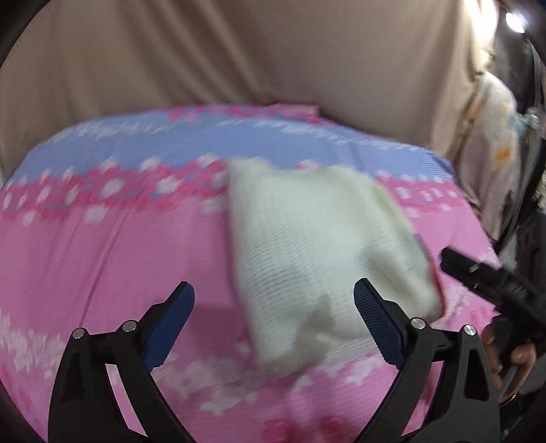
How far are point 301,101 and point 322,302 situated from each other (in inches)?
20.10

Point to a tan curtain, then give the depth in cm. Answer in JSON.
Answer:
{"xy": [273, 51], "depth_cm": 36.6}

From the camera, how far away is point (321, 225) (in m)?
0.23

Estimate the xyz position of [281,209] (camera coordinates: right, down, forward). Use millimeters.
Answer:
(11, -16, 238)

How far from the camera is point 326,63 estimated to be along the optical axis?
0.39 metres

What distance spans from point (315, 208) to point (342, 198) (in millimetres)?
49

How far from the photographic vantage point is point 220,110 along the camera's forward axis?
1.553 feet

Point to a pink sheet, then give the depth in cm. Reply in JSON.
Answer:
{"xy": [102, 245], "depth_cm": 20.0}

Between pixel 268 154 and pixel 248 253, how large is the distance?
0.766ft

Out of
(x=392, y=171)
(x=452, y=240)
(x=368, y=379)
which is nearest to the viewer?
(x=368, y=379)

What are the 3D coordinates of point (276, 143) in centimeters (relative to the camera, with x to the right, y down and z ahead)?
(0.8, -16.1, 40.4)

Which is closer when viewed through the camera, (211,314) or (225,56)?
(211,314)

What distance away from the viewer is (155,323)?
0.223 ft

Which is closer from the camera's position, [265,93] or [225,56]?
[225,56]

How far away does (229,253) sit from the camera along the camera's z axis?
0.24 meters

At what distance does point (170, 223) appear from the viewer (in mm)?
251

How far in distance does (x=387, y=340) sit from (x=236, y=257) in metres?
0.18

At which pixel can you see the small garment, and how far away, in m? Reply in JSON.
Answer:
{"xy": [328, 252], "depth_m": 0.214}

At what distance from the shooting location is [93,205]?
229 mm

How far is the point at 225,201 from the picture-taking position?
293 millimetres
